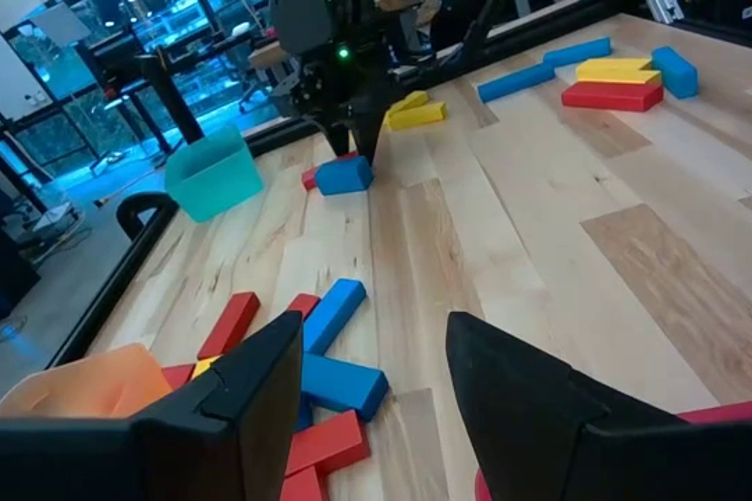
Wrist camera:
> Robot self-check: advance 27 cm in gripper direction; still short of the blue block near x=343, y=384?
no
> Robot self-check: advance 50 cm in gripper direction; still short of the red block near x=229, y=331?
no
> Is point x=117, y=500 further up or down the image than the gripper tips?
In the image, point x=117, y=500 appears further down.
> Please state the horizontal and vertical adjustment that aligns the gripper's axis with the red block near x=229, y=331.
The sideways and vertical offset from the gripper's axis to the red block near x=229, y=331 is 4.1 in to the left and 5.4 in down.
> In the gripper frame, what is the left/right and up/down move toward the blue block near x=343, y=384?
Shift 0.3 in to the left and 4.7 in down.
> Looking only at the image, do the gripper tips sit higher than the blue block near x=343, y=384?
Yes.
